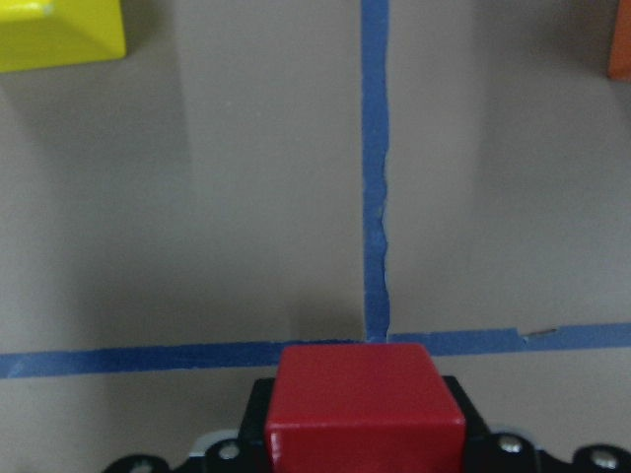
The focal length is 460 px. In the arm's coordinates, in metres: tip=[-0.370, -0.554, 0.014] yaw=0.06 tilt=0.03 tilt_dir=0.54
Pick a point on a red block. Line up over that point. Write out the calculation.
Red block: pixel (356, 408)
Spot straight below the gripper: (349, 381)
Error right in the image ≈ -0.003 m
Error up in the image ≈ 0.018 m, after correcting for the viewing angle (in raw pixels, the point is below the landing spot)
Image right, in the arm's axes = (cos(yaw), sin(yaw)) = (cos(0.06), sin(0.06)) = (0.998, 0.060)
Image up, in the arm's axes = (-sin(yaw), cos(yaw)) = (-0.060, 0.998)
Move = error right · image right + error up · image up = -0.003 · (0.998, 0.060) + 0.018 · (-0.060, 0.998) = (-0.004, 0.018) m
New position = tip + move = (-0.370, -0.554) + (-0.004, 0.018) = (-0.374, -0.536) m
Distance to move = √((-0.004)² + 0.018²) = 0.018 m
Lined up before moving (within 0.02 m)? 0.018 < 0.02, so yes
